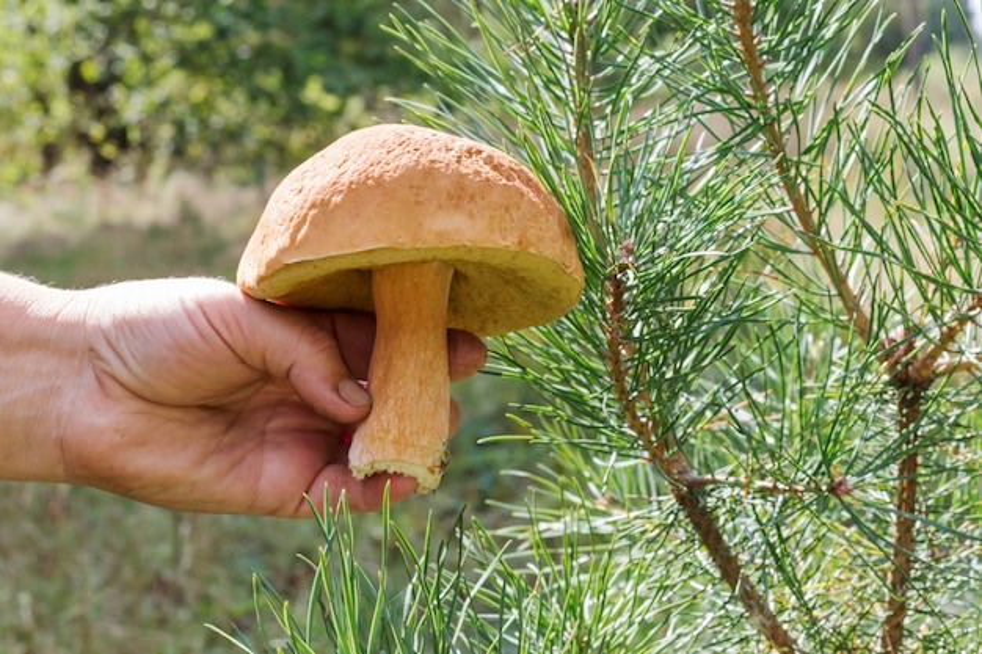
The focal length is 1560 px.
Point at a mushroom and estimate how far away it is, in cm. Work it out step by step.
Location: (414, 268)
Endpoints: (402, 127), (430, 488)
Apparent size = √((430 − 402)² + (488 − 127)²) = 362 px
Real size ≈ 14.0 cm
Depth = focal length × real size / apparent size = 1560 × 14.0 / 362 = 60.3 cm
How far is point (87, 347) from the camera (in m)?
0.813
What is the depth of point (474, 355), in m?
0.715
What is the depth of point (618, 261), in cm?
62.4
